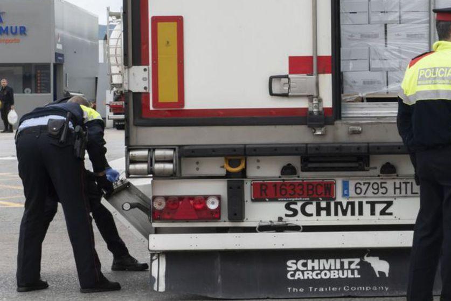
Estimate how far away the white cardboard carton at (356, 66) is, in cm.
1289.8
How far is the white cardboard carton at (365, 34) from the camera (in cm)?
1289.8
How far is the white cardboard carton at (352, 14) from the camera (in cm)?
1286.7
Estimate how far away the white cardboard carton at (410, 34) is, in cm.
1302.3
